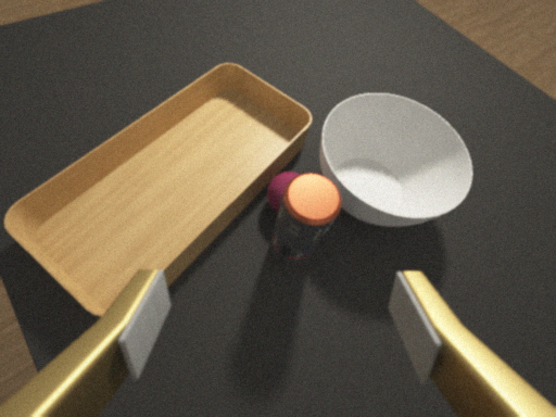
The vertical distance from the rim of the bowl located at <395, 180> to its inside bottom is 9.1 centimeters.
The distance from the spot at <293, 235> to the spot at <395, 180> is 23.9 centimeters.
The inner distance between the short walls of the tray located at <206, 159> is 35.4 centimeters.
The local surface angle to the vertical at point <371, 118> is 19 degrees.
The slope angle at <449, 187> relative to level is 73 degrees.
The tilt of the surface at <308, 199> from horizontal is 0 degrees.
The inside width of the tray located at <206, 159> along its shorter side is 16.7 centimeters.
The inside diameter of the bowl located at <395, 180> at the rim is 18.1 centimeters.
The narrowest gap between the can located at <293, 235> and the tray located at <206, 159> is 5.5 centimeters.
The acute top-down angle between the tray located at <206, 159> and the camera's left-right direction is 53 degrees.
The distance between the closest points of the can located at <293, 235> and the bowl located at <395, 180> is 3.2 centimeters.
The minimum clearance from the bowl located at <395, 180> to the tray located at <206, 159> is 3.2 centimeters.
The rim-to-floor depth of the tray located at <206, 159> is 4.9 centimeters.
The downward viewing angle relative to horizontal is 62 degrees.
